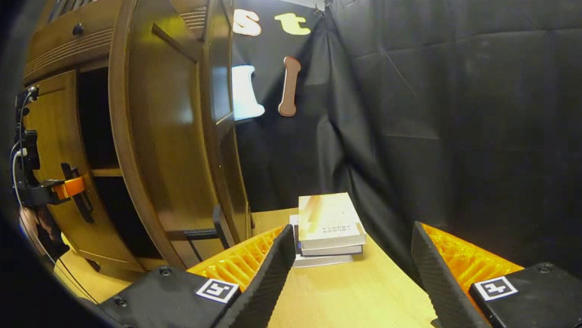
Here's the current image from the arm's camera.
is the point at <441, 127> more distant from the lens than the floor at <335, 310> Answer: yep
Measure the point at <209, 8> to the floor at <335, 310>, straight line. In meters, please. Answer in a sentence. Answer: That's roughly 0.715m.
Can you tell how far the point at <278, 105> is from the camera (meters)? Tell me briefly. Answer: Roughly 1.163m from the viewpoint.
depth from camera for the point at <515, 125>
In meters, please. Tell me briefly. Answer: 0.413m from the camera.
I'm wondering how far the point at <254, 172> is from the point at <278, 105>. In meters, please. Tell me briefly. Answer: Approximately 0.383m.
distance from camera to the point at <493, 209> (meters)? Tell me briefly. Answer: Looks like 0.521m.
